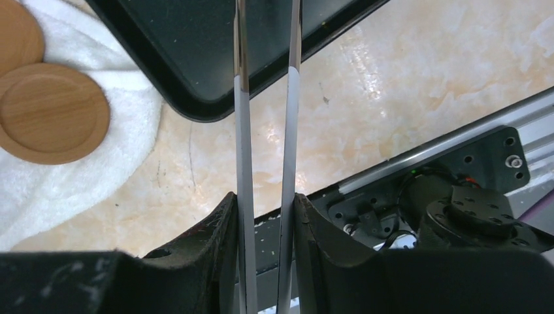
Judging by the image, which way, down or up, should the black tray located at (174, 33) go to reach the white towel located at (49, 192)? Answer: down
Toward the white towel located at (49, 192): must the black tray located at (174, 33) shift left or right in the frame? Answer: left
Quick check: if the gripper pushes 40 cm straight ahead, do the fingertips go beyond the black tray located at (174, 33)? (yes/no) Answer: Yes
